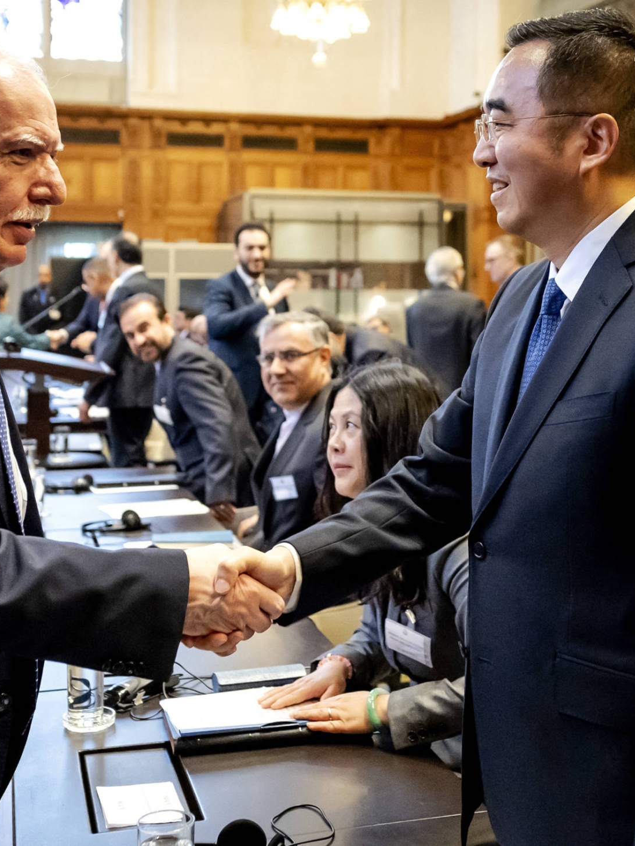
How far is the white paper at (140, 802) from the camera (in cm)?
175.7
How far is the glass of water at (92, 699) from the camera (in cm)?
211.3
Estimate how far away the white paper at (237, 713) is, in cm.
205.1
